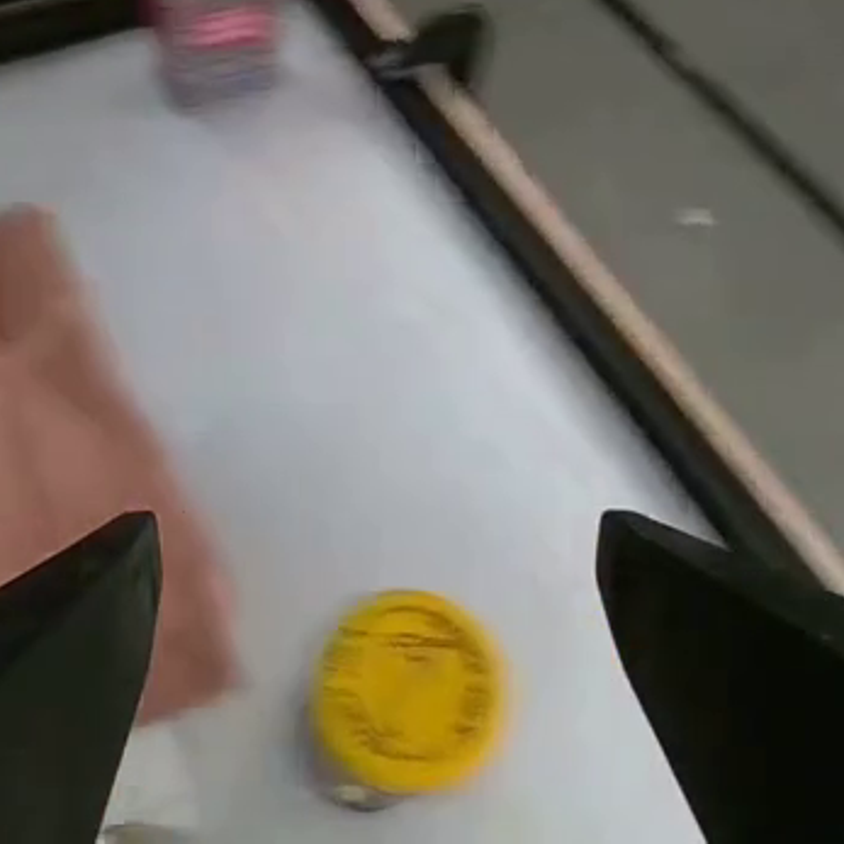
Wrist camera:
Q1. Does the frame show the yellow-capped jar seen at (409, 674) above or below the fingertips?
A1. below

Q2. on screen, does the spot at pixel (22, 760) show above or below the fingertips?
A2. below

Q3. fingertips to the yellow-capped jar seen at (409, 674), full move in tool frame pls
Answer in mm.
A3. right by 13 millimetres / down by 73 millimetres / forward by 62 millimetres

